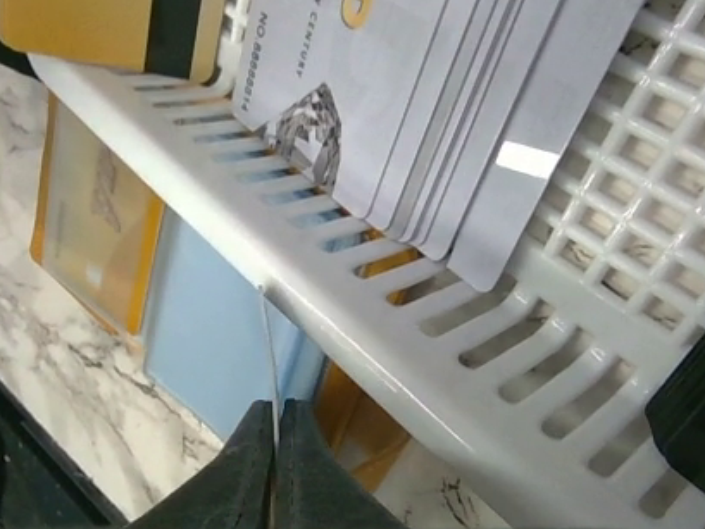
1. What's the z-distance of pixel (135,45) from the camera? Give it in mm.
184 millimetres
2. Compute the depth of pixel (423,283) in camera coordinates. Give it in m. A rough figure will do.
0.15 metres
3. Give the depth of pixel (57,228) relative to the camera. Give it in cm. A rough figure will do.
25 centimetres
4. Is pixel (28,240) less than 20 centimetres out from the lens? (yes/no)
no
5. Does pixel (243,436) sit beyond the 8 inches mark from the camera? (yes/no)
no
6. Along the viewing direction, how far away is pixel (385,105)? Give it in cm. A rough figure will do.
15 centimetres
